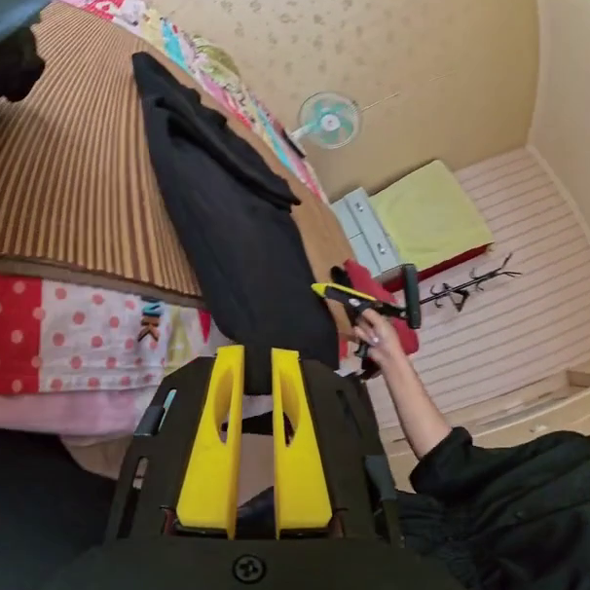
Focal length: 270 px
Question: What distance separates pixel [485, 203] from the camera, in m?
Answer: I'd estimate 3.212 metres.

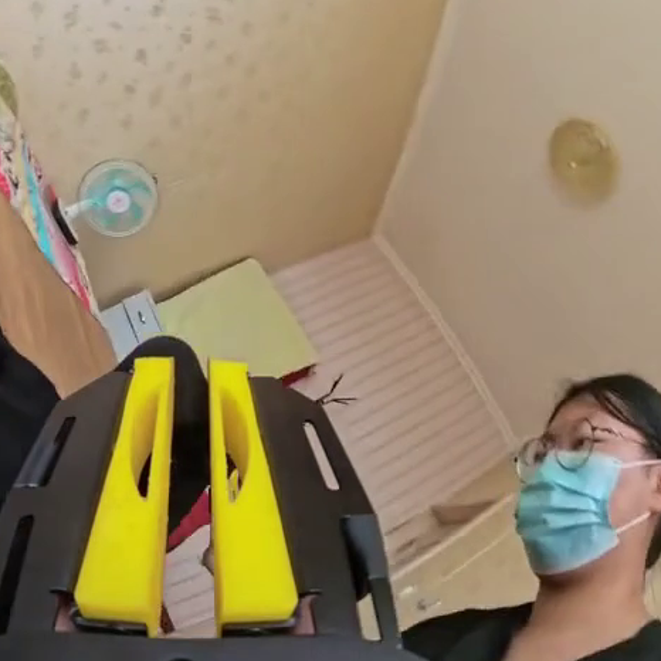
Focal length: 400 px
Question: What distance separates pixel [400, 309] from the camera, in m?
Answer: I'd estimate 4.611 metres.

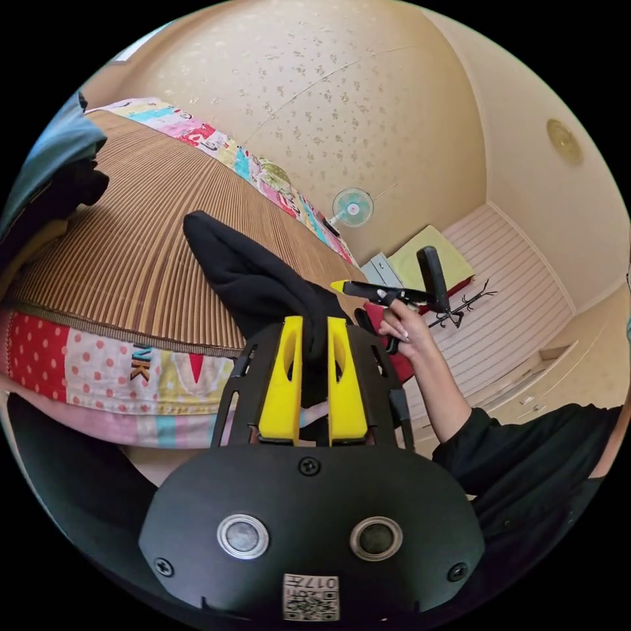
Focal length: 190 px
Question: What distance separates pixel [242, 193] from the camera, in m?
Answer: I'd estimate 0.719 metres.

